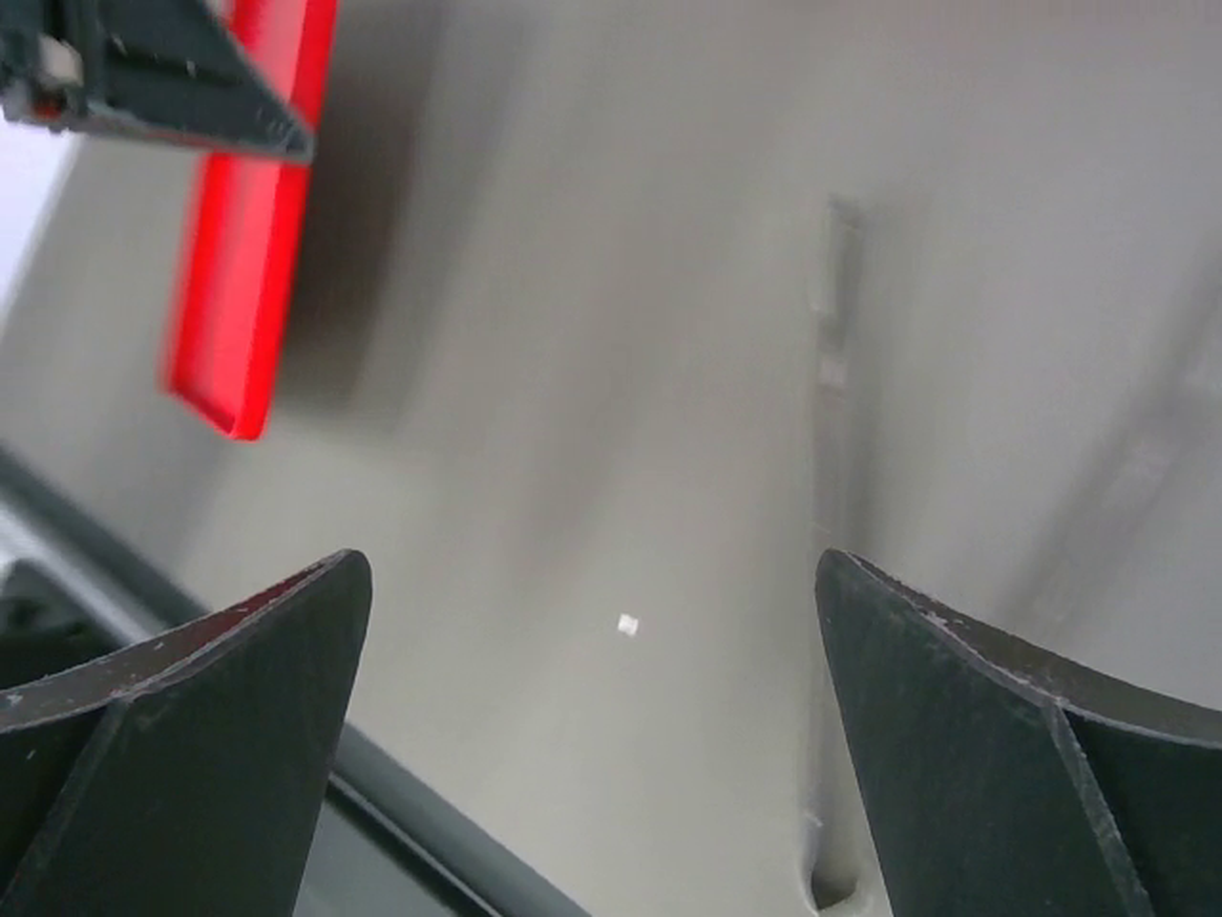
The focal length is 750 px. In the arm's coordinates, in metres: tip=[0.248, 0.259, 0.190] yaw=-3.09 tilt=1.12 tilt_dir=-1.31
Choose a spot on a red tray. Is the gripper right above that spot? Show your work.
Red tray: at (218, 306)
Going straight down, the gripper lands at: (763, 593)
Gap right in the picture ≈ -0.252 m
Gap up in the picture ≈ 0.140 m
Picture right, in the arm's axes = (cos(yaw), sin(yaw)) = (cos(-3.09), sin(-3.09)) = (-0.999, -0.052)
Picture up, in the arm's axes = (-sin(yaw), cos(yaw)) = (0.052, -0.999)
Move = gap right × picture right + gap up × picture up = -0.252 × (-0.999, -0.052) + 0.140 × (0.052, -0.999) = (0.259, -0.127) m
Goal = tip + move = (0.248, 0.259) + (0.259, -0.127) = (0.507, 0.132) m
Length of the move = √(0.259² + (-0.127)²) = 0.288 m
Lined up (within 0.02 m)? 0.288 ≥ 0.02, so no
